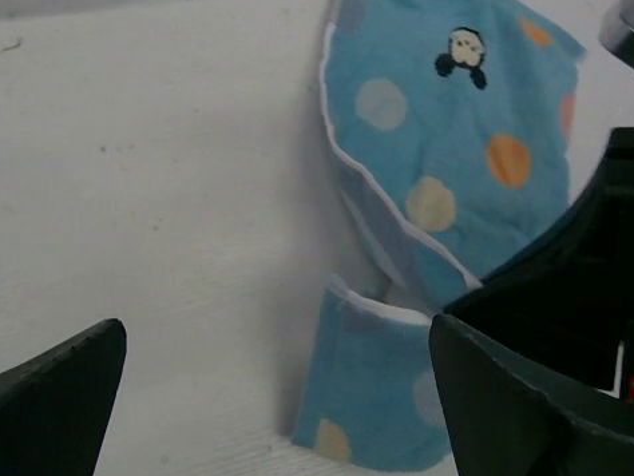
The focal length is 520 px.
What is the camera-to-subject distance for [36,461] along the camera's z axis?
0.096 meters

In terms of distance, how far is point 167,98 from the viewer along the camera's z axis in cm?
36.3

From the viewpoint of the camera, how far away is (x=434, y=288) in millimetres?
341

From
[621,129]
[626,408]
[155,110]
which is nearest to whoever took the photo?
[626,408]

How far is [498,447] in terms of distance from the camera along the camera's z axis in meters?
0.100

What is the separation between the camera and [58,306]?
31.3 centimetres

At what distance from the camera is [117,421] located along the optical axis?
1.014 ft

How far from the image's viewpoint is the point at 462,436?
0.402ft

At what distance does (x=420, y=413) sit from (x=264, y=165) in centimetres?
19.9

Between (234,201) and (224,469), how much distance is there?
17.4 cm

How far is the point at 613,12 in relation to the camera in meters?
0.163

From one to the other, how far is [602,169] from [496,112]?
27.8 centimetres

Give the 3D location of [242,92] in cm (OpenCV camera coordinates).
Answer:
(-5.5, -10.6, 38.1)

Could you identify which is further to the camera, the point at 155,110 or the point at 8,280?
the point at 155,110

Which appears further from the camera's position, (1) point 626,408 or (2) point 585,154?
(2) point 585,154

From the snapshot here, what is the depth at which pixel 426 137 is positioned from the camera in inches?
16.55

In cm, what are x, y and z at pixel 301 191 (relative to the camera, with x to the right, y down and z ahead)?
(-1.1, -3.3, 37.8)

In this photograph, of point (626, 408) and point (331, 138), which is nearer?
point (626, 408)

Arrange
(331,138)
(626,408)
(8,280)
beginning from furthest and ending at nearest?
(331,138) > (8,280) > (626,408)

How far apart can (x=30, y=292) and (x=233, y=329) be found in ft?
0.413

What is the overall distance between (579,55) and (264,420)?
43.8cm

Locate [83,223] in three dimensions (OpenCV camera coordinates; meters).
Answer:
(-0.149, -0.009, 0.327)

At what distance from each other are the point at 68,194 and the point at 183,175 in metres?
0.074
